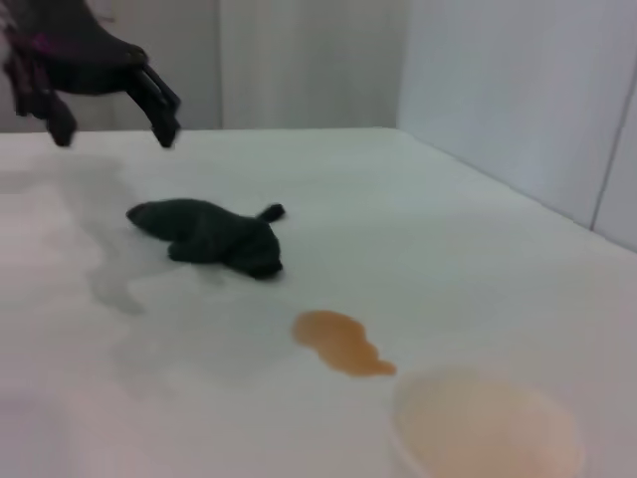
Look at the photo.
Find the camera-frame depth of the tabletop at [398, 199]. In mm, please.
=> 645 millimeters
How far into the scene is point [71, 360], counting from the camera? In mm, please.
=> 354 millimeters
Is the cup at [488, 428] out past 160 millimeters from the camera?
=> yes
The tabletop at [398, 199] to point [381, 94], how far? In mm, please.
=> 629 millimeters
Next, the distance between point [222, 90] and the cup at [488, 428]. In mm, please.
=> 1685 millimeters
